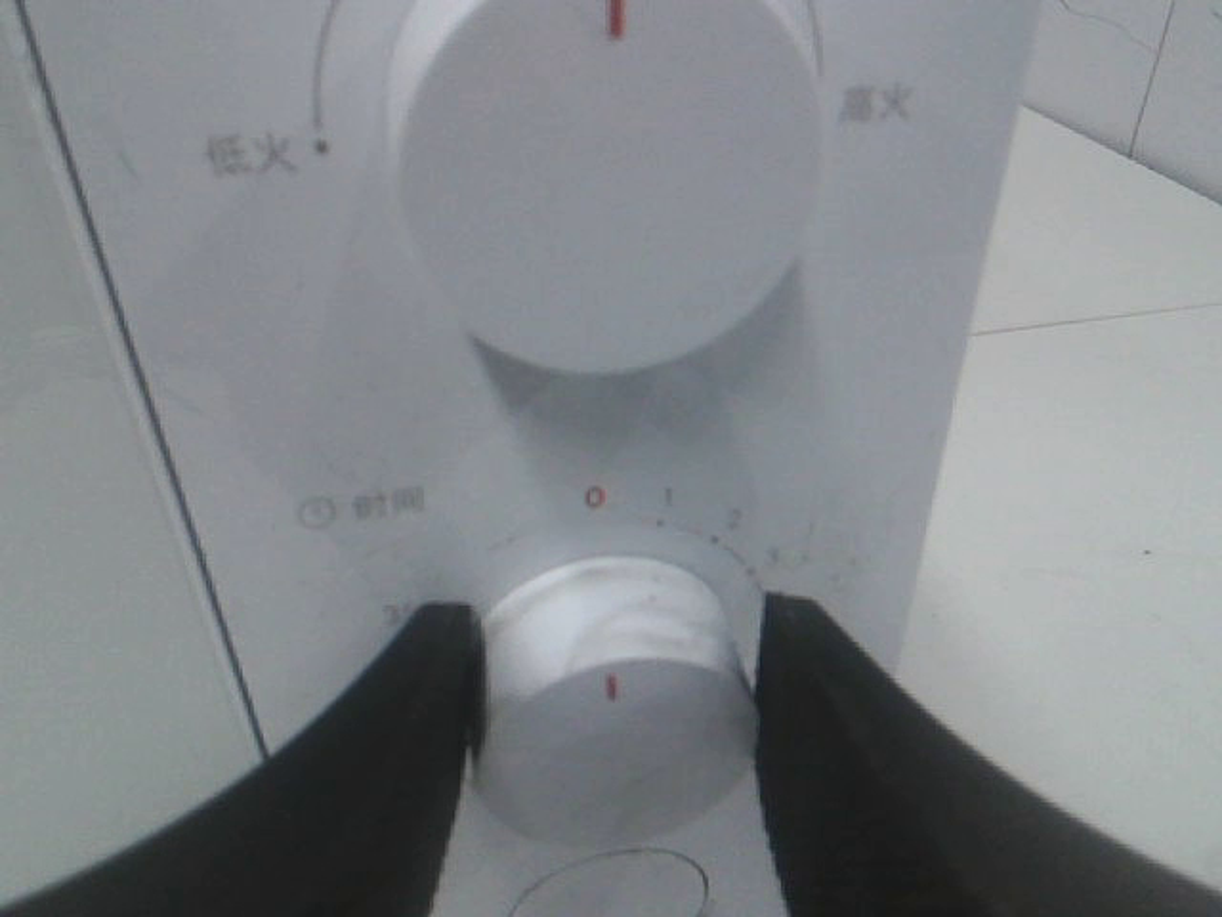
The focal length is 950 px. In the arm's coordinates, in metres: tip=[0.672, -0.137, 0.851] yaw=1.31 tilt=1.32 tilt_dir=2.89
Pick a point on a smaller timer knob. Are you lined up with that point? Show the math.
Smaller timer knob: at (611, 736)
Going straight down, the gripper lands at: (613, 668)
Error right in the image: about 0.000 m
Error up in the image: about -0.008 m
Image right, in the arm's axes = (cos(yaw), sin(yaw)) = (cos(1.31), sin(1.31)) = (0.258, 0.966)
Image up, in the arm's axes = (-sin(yaw), cos(yaw)) = (-0.966, 0.258)
Move = error right * image right + error up * image up = 0.000 * (0.258, 0.966) + (-0.008) * (-0.966, 0.258) = (0.008, -0.002) m
New position = tip + move = (0.672, -0.137) + (0.008, -0.002) = (0.680, -0.139) m
Length of the move = sqrt(0.008^2 + (-0.002)^2) = 0.008 m
Lined up (within 0.02 m)? 0.008 < 0.02, so yes
